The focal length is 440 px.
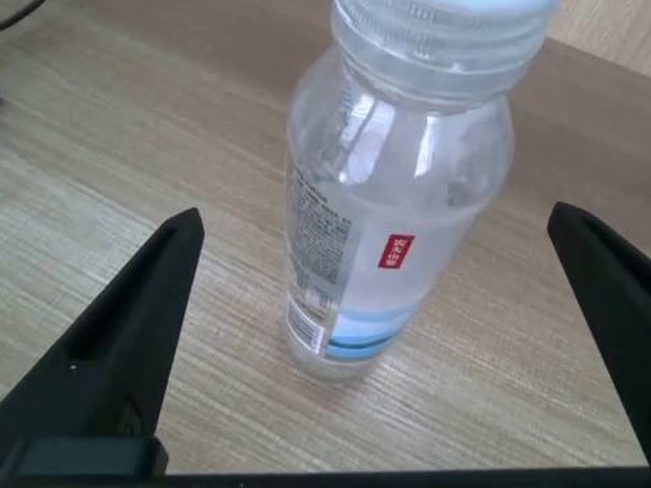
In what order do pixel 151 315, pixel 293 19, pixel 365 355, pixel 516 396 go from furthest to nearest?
pixel 293 19
pixel 516 396
pixel 365 355
pixel 151 315

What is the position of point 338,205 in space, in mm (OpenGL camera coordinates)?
(3, 9, -100)

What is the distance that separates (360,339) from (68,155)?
219 millimetres

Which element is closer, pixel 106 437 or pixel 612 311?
pixel 106 437

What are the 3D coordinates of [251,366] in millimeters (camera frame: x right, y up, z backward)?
(-36, -60, -217)

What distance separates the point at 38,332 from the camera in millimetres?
217

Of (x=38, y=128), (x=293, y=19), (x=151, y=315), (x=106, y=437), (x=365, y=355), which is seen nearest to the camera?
(x=106, y=437)

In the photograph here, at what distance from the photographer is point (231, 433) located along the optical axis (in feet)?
0.659

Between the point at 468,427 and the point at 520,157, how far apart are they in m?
0.186

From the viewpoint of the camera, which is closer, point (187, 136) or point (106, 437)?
point (106, 437)

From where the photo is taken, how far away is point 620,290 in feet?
0.285

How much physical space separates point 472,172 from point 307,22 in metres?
0.313

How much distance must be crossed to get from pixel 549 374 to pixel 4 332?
274mm

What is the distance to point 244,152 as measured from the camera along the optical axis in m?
0.282

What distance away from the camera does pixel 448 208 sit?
9.6 centimetres

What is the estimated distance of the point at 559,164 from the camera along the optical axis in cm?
30.0

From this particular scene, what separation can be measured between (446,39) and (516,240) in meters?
0.219

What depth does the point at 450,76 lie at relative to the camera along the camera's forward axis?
7.7cm

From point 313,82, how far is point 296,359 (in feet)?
0.472

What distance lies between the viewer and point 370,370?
21.8 centimetres

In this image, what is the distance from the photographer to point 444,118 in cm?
8.6

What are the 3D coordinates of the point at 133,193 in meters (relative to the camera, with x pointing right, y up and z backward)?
(-0.112, 0.030, -0.260)

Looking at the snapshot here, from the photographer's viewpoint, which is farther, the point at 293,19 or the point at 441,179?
the point at 293,19
